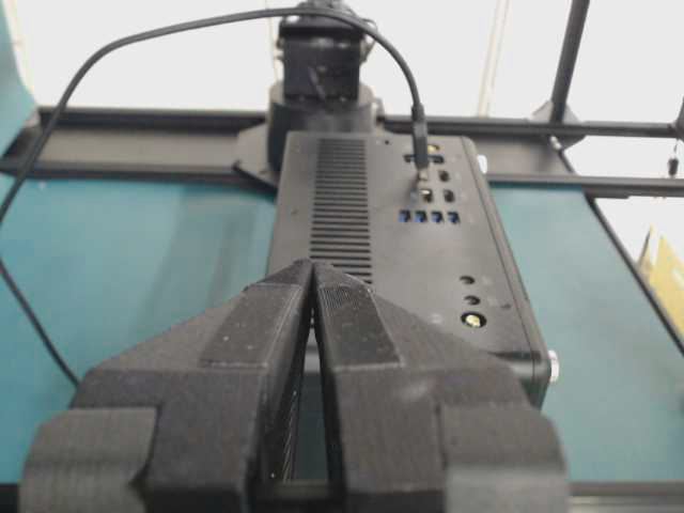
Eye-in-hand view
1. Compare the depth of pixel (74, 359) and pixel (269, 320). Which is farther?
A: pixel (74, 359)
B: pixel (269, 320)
A: pixel (74, 359)
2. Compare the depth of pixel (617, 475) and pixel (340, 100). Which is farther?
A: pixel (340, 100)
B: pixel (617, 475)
A: pixel (340, 100)
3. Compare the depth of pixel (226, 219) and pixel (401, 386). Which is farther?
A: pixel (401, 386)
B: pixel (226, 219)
B: pixel (226, 219)
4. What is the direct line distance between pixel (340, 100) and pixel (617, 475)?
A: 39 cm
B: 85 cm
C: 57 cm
A: 39 cm
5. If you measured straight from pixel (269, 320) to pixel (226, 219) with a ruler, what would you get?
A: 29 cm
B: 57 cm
B: 57 cm
